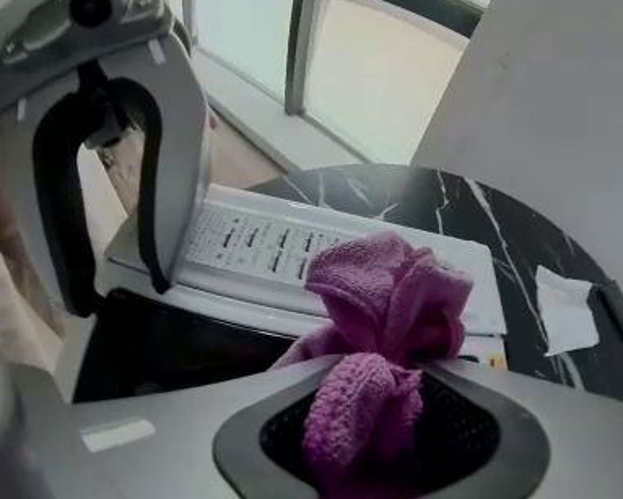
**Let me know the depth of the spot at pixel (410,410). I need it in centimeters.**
7.4 cm

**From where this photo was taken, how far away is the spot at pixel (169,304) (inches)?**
5.1 in

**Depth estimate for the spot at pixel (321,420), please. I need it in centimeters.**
6.5 cm

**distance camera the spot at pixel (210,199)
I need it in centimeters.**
16.5 cm

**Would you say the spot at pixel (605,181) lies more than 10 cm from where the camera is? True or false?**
True

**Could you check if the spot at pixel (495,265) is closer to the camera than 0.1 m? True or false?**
False

